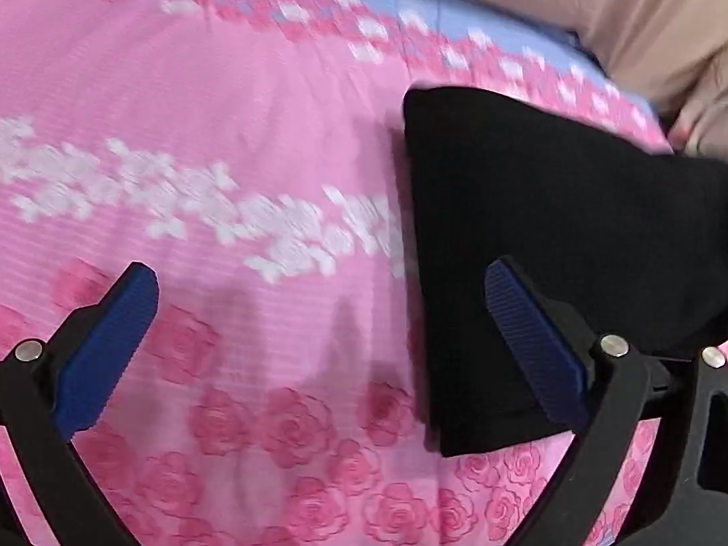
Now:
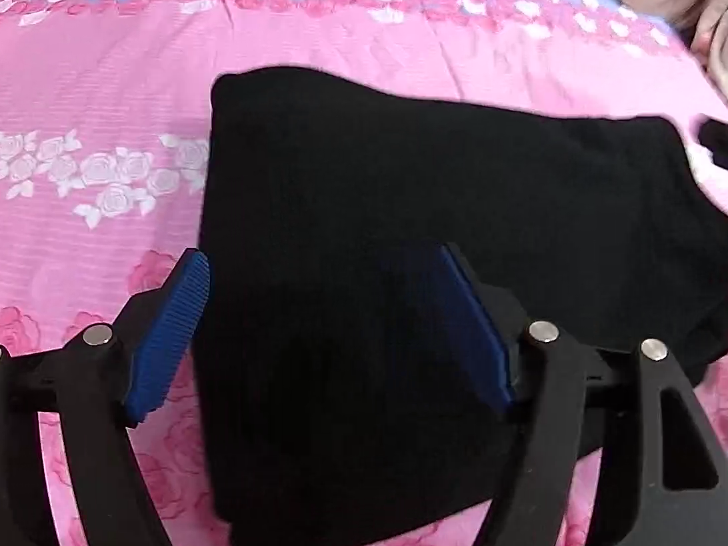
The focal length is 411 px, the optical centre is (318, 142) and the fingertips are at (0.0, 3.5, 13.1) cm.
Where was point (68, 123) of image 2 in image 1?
[25, 106]
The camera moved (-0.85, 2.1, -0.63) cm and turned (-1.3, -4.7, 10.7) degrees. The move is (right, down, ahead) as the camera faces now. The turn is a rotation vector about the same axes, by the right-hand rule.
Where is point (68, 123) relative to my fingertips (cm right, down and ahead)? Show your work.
Same point in image 1: (25, 106)
Lens distortion: too large to triangulate
Depth: about 26.6 cm
Right of the camera: about -18.7 cm
Down from the camera: about -1.5 cm
From the fingertips = (right, down, depth) - fingertips = (-18.7, -1.5, 26.6) - (0.0, 3.5, 13.1) = (-18.7, -5.0, 13.5) cm
Would the fingertips close on that exact spot? no
